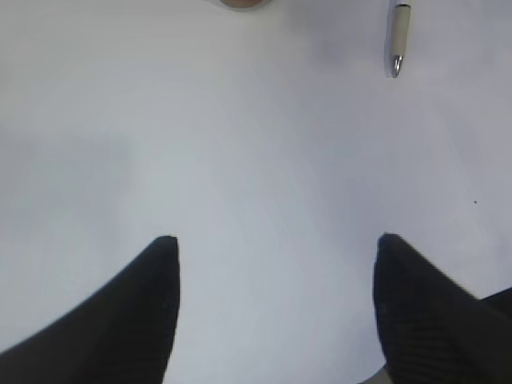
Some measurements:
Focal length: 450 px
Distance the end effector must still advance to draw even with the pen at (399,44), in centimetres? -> 25.2
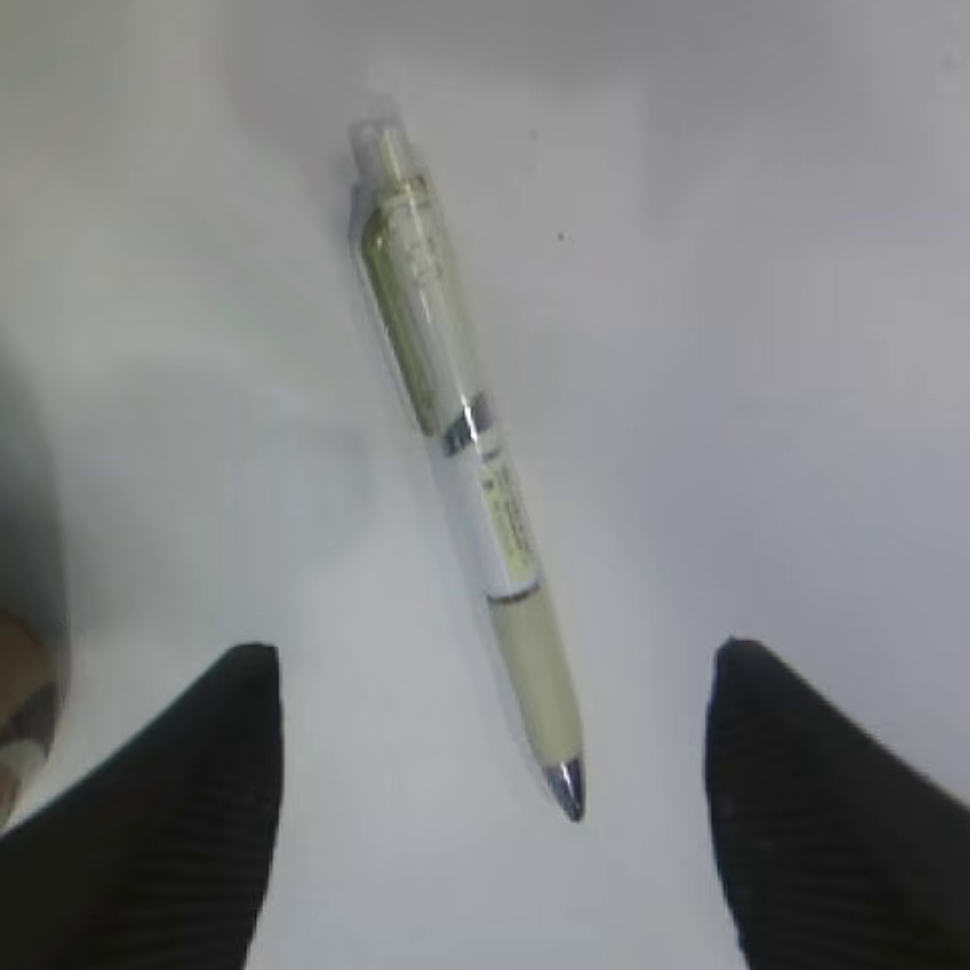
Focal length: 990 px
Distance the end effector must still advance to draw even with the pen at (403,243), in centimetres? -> 8.7
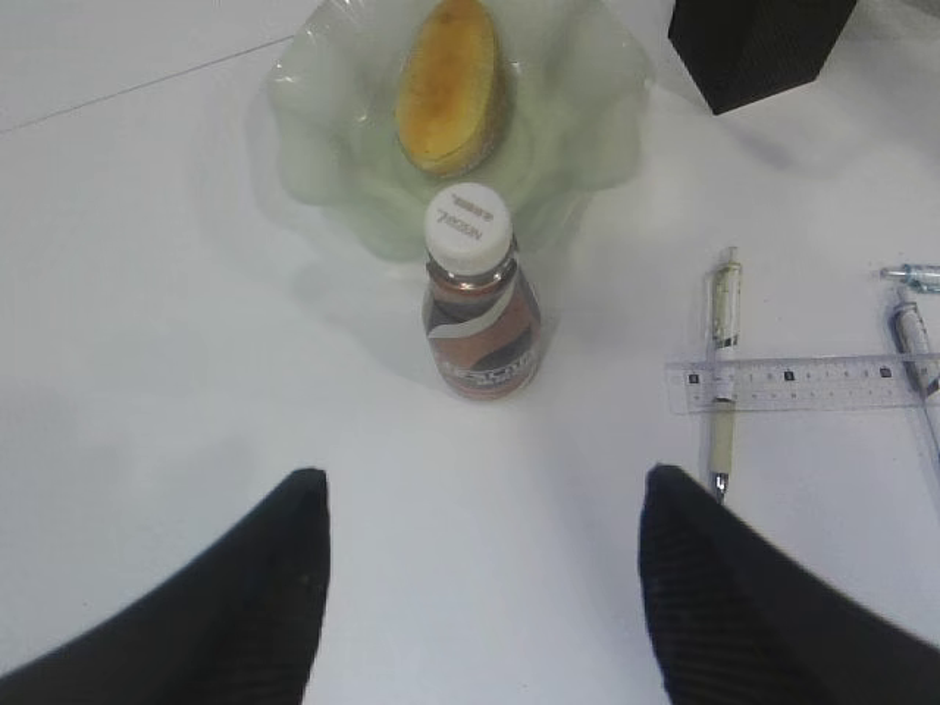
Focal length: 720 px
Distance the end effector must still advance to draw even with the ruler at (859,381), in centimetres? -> 25.8
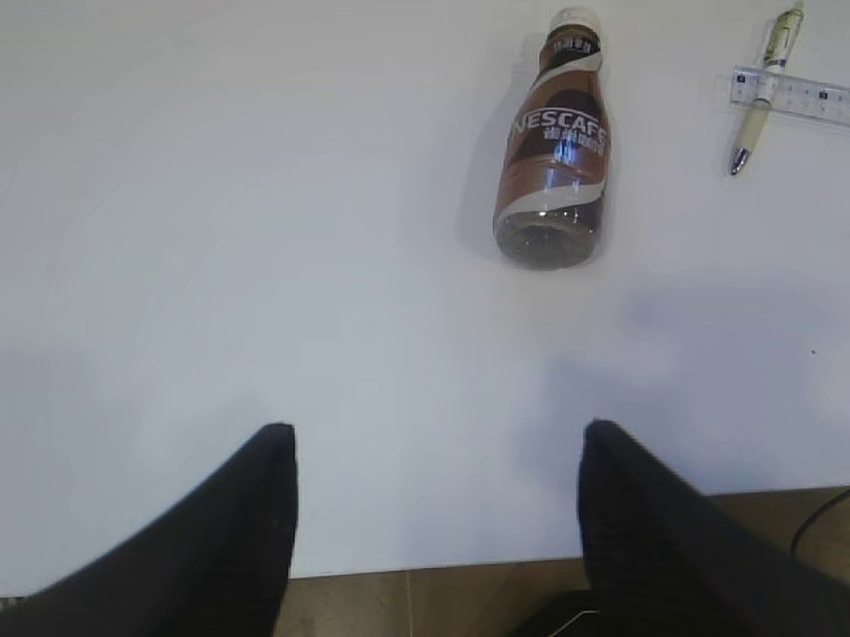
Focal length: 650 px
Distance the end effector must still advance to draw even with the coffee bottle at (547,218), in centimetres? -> 22.2
